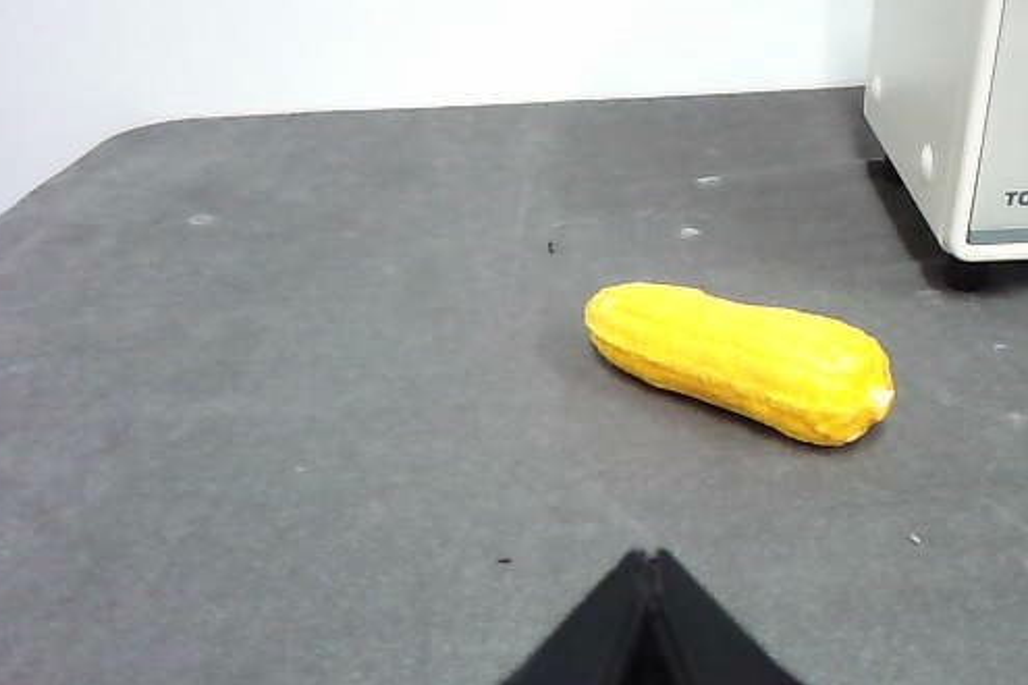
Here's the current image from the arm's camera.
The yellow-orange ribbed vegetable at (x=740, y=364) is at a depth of 343 millimetres.
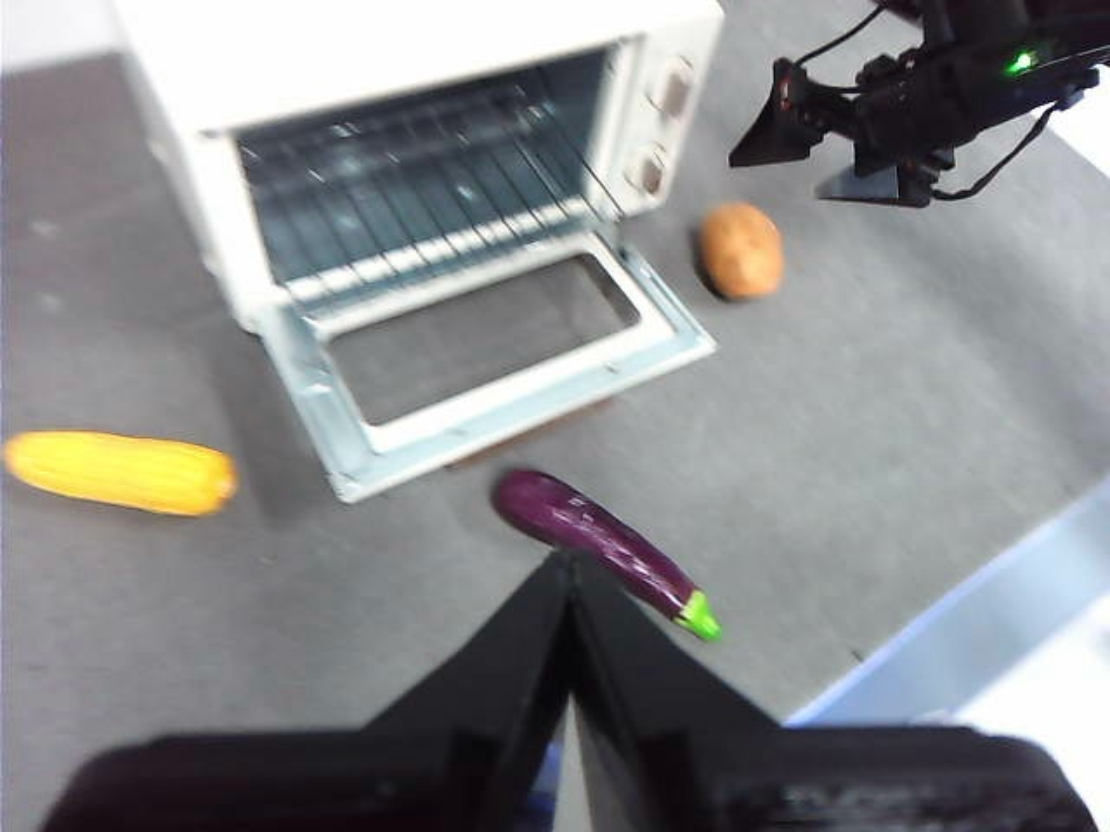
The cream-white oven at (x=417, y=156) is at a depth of 664 millimetres.
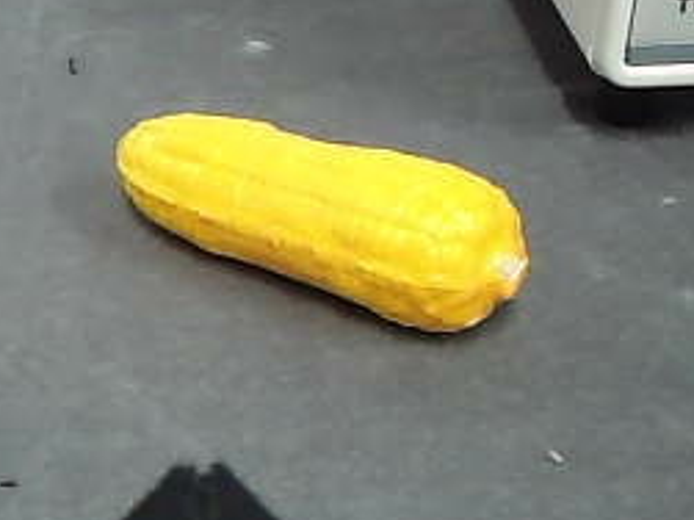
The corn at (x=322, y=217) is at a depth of 343 millimetres.
